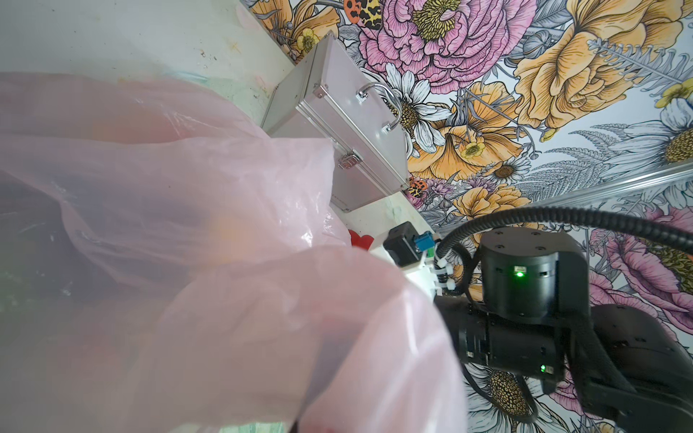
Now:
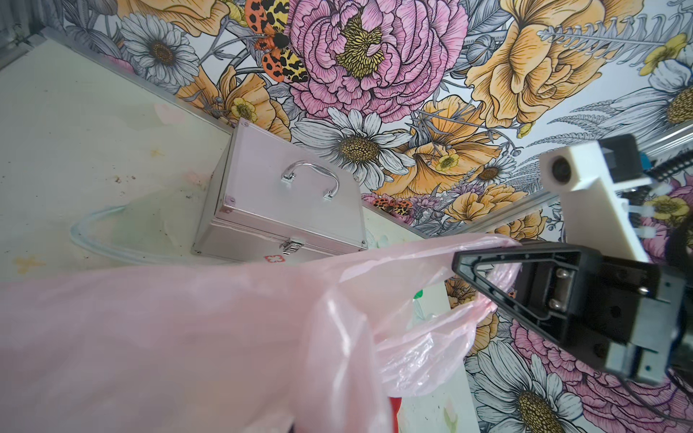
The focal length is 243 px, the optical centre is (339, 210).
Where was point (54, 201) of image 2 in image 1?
[154, 45]
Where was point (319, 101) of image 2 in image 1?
[382, 54]
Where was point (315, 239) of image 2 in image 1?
[372, 157]
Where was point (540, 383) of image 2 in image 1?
hidden
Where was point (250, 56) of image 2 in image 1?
out of view
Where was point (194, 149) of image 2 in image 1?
[263, 59]
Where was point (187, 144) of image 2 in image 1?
[259, 52]
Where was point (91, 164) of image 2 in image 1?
[184, 28]
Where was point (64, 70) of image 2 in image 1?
out of view
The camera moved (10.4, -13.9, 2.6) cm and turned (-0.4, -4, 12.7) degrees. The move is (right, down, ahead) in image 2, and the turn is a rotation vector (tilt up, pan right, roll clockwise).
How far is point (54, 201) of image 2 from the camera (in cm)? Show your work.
In image 1: (154, 45)
Lens distortion: small, but non-square pixels can throw off triangulation
Depth by eye ≈ 30.7 cm
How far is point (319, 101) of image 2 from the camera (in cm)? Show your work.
In image 1: (382, 54)
Lens distortion: small, but non-square pixels can throw off triangulation
Depth by eye ≈ 53.6 cm
